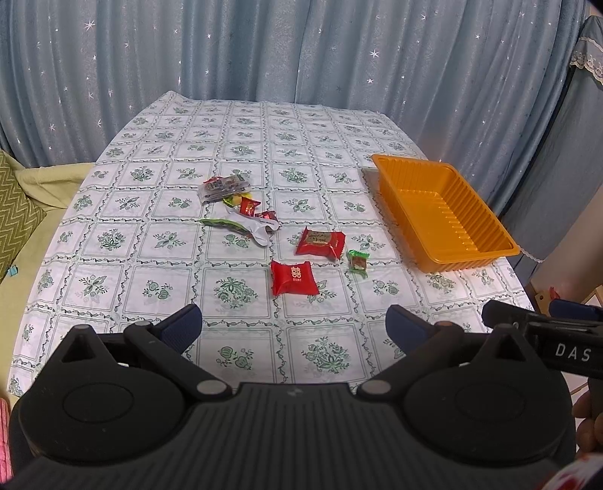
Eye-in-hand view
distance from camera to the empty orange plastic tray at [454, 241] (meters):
0.466
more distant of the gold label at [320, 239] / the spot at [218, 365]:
gold label at [320, 239]
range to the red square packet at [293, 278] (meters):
0.338
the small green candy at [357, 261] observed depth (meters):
0.385
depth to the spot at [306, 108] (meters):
0.825
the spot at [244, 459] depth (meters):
0.039
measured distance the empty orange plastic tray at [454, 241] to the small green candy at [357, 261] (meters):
0.228
